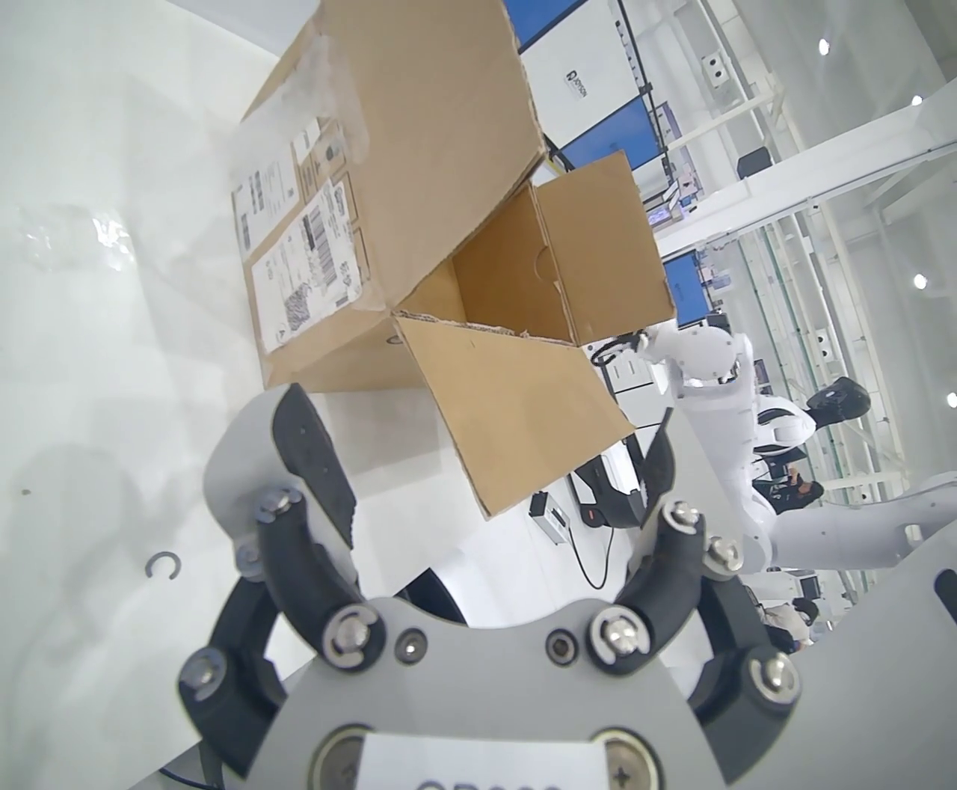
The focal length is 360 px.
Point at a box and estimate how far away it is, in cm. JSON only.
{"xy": [404, 253], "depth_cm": 18.1}
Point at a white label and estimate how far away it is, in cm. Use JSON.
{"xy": [393, 761], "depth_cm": 4.4}
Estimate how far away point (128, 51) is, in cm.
25.2
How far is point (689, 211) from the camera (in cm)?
510.8
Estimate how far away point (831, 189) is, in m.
3.87
